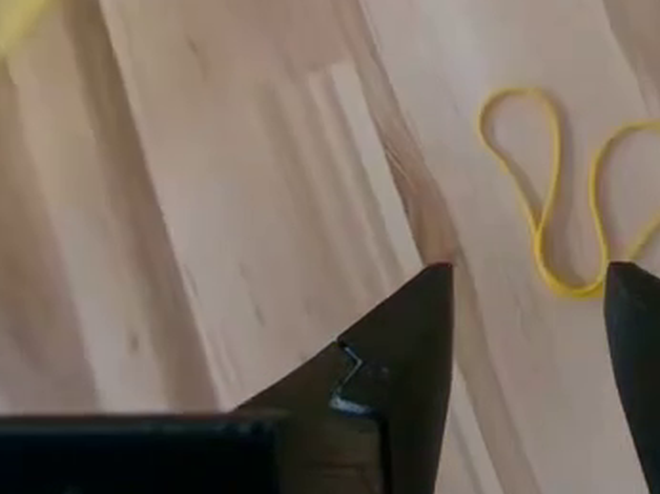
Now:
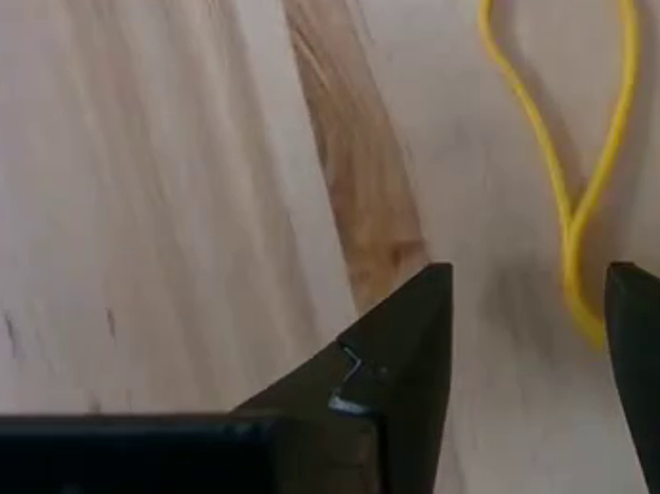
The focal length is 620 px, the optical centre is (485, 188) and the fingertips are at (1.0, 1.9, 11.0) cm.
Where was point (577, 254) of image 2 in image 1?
[541, 246]
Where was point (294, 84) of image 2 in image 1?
[389, 179]
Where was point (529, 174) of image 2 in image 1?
[512, 208]
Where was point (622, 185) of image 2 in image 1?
[562, 208]
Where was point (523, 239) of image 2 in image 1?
[512, 242]
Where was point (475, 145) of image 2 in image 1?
[484, 197]
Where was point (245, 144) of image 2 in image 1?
[368, 213]
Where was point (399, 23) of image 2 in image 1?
[436, 138]
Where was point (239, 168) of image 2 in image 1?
[366, 226]
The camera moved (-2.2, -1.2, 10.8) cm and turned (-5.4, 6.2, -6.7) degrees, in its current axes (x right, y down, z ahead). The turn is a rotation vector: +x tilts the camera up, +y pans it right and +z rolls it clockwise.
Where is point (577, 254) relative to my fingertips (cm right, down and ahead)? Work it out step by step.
In image 1: (541, 246)
Lens distortion: small
With the camera's turn undone = (541, 246) rotated by (5.4, -6.2, 6.7) degrees = (470, 190)
Parallax in x = 470 − 577 = -107 px
Pixels from centre = 470 − 485 = -15 px
Depth = (focal length × move right − pixels from centre × move ahead) ÷ parallax = (620 × (-2.2) − (-15) × 10.8) ÷ (-107) = (-1364 − (-162)) ÷ (-107) = -1202 ÷ (-107) = 11.2 cm
Right of the camera = (x − centre x) × depth ÷ focal length = (577 − 485) × 11.2 ÷ 620 = 1.7 cm
Down from the camera = (y − centre y) × depth ÷ focal length = (254 − 188) × 11.2 ÷ 620 = 1.2 cm
Offset = (right, down, depth) − fingertips = (1.7, 1.2, 11.2) − (1.0, 1.9, 11.0) = (0.7, -0.7, 0.2) cm
Would the fingertips close on that exact spot? yes
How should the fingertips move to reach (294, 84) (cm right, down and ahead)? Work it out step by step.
In image 1: (389, 179)
Lens distortion: small, but there's too little parallax to triangulate reliably
Depth ≈ 11.7 cm
Right of the camera = (x − centre x) × depth ÷ focal length = (294 − 485) × 11.7 ÷ 620 = -3.6 cm
Down from the camera = (y − centre y) × depth ÷ focal length = (84 − 188) × 11.7 ÷ 620 = -2.0 cm
Offset = (right, down, depth) − fingertips = (-3.6, -2.0, 11.7) − (1.0, 1.9, 11.0) = (-4.6, -3.9, 0.7) cm
Would the fingertips close on that exact spot? no
